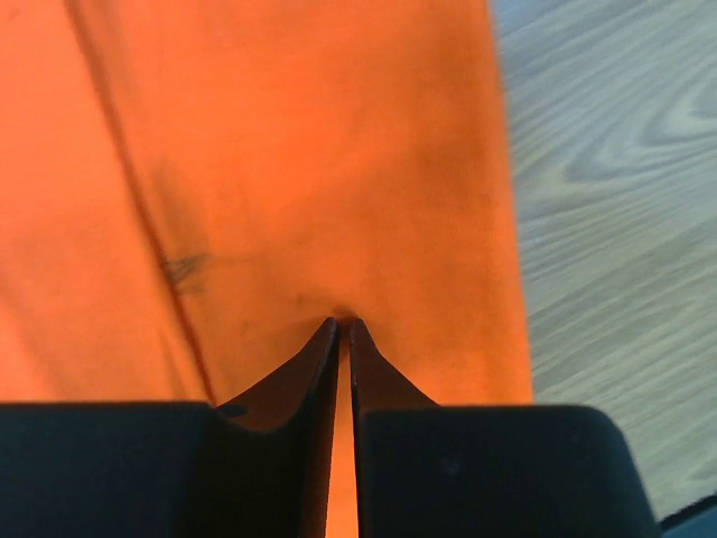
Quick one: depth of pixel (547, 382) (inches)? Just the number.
7

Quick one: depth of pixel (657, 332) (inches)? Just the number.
7

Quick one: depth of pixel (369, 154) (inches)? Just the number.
5

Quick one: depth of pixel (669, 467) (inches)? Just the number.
8

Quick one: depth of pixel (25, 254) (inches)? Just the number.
5

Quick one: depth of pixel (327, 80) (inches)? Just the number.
5

